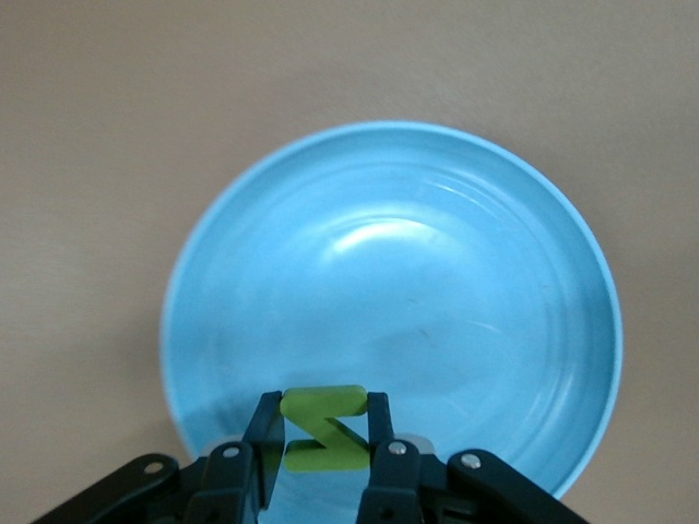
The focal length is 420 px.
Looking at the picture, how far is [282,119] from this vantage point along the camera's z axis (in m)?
0.197

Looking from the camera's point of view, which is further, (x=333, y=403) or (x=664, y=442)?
(x=664, y=442)

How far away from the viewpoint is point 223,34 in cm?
19.4

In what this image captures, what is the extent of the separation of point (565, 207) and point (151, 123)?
7.43 inches

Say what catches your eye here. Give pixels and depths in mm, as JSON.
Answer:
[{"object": "blue plate", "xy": [438, 274], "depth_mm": 198}]

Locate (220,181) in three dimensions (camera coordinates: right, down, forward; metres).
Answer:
(-0.062, -0.039, 0.200)

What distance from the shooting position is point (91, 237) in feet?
0.667

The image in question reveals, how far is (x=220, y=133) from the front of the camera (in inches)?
7.80

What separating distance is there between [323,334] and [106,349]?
0.109 metres

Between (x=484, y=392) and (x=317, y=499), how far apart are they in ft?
0.314

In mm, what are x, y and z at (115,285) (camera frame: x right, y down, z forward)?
(-116, 11, 205)

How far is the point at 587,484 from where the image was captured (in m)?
0.209

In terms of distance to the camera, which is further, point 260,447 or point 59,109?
point 59,109

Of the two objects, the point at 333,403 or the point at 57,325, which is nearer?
the point at 333,403

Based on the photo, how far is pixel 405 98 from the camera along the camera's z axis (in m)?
0.195

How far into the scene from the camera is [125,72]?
0.643 ft

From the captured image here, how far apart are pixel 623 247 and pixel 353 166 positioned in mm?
133

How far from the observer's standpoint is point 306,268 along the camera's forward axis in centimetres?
19.9
